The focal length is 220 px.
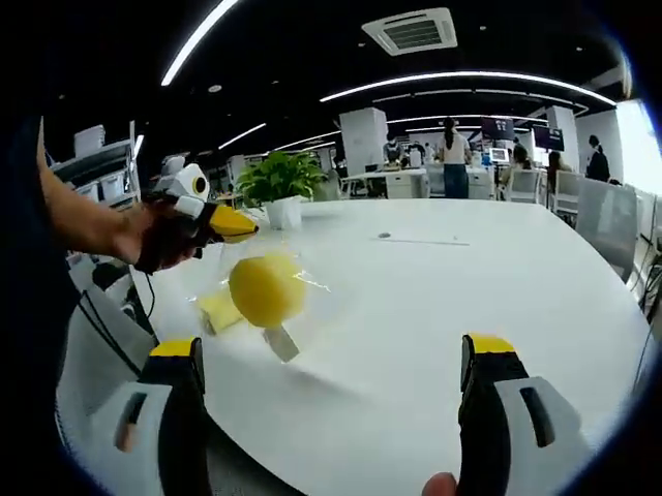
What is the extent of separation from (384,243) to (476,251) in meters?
0.249

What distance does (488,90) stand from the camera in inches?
117.24

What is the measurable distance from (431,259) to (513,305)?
0.725ft

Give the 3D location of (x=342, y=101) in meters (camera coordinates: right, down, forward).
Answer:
(0.253, -3.507, 4.556)

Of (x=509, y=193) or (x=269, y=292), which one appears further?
(x=509, y=193)

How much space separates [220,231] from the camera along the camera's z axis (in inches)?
8.40

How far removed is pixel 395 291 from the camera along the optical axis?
14.36 inches

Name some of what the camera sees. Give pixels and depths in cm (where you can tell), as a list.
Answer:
- square air-conditioning vent (412, 29)
- potted plant (277, 188): 81.6 cm
- large white worktop (455, 310): 28.3 cm

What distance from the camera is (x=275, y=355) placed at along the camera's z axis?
10.37 inches

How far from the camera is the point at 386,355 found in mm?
239

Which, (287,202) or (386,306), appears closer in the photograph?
(386,306)

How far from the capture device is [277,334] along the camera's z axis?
18.8 centimetres

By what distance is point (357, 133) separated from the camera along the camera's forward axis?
209.72 inches

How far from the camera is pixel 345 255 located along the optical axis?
1.804ft

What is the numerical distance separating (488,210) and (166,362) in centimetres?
98.6

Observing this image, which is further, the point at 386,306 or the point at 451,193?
the point at 451,193

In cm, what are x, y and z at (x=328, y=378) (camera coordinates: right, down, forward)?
(-0.5, 15.8, 22.0)

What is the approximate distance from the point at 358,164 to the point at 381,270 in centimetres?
561.4
